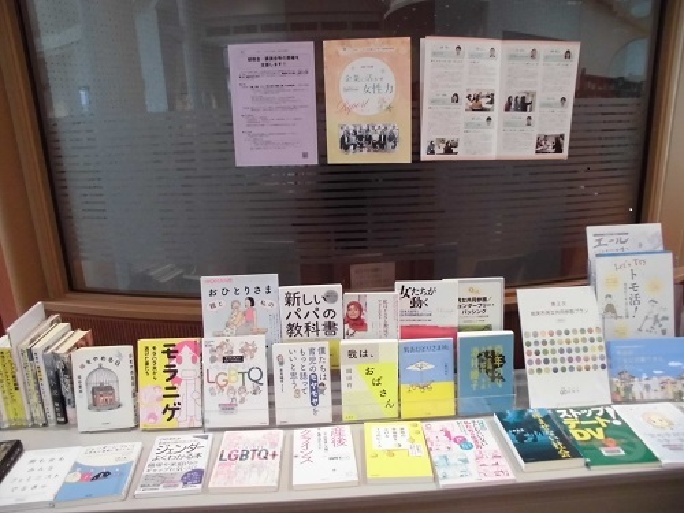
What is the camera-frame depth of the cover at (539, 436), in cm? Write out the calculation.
Edge pixels: (494, 413), (584, 465)
True size parallel to the image plane ≈ 23.5 cm
Apparent size = sqrt((584 - 494)^2 + (465 - 413)^2) = 104 px
Focal length ≈ 510 px
Distance from the camera = focal length * true size / apparent size = 510 * 23.5 / 104 = 115.2 cm
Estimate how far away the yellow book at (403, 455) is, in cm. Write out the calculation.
Edge pixels: (364, 452), (429, 452)
True size parallel to the image plane ≈ 14.3 cm
Apparent size = 429 - 364 = 65 px
Distance from the camera = focal length * true size / apparent size = 510 * 14.3 / 65 = 112.2 cm
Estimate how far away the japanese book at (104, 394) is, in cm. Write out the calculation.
Edge pixels: (102, 346), (102, 431)
True size parallel to the image plane ≈ 20.4 cm
Apparent size = 431 - 346 = 85 px
Distance from the camera = focal length * true size / apparent size = 510 * 20.4 / 85 = 122.4 cm
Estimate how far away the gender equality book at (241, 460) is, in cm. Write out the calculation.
Edge pixels: (215, 460), (281, 460)
True size parallel to the image plane ≈ 14.0 cm
Apparent size = 281 - 215 = 66 px
Distance from the camera = focal length * true size / apparent size = 510 * 14.0 / 66 = 108.2 cm
